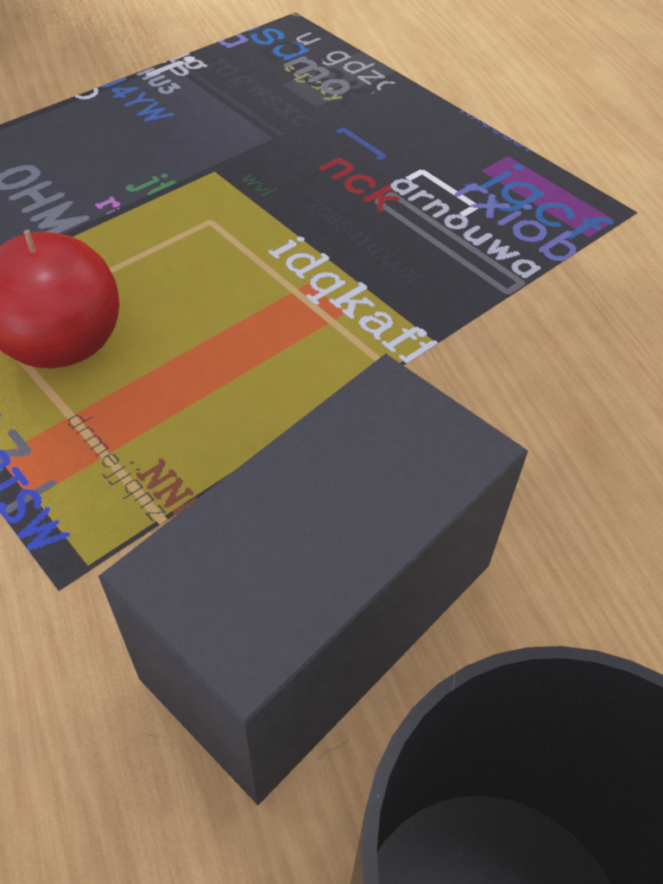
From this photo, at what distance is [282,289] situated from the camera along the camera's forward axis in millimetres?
437

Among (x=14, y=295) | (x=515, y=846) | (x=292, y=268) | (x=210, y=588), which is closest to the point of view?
(x=210, y=588)

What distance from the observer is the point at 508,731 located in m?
0.231

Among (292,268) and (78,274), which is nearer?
(78,274)

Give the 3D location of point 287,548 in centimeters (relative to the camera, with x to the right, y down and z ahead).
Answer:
(-1.3, 3.2, 25.2)

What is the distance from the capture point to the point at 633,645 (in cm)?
32.0

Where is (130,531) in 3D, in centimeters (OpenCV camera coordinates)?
(-8.2, 3.7, 34.5)

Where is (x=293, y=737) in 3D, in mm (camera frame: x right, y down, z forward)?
(-12, 93, 264)

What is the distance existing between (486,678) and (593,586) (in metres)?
0.155

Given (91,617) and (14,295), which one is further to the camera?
(14,295)

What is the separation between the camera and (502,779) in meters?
0.266

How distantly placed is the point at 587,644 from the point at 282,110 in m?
0.387

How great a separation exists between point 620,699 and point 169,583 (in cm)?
12.5

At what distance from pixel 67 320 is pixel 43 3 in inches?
15.41

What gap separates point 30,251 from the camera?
0.362 meters

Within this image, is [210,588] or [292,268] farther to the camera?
[292,268]

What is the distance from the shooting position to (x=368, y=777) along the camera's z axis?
11.32 inches

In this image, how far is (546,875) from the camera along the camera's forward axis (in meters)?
0.266

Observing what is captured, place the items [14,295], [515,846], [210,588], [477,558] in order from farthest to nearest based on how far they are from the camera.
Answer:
[14,295]
[477,558]
[515,846]
[210,588]

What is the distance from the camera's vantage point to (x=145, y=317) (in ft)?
1.384

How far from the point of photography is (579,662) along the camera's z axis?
7.64 inches

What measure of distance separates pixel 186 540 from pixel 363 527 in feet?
0.175

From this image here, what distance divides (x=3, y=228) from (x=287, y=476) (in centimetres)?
28.6
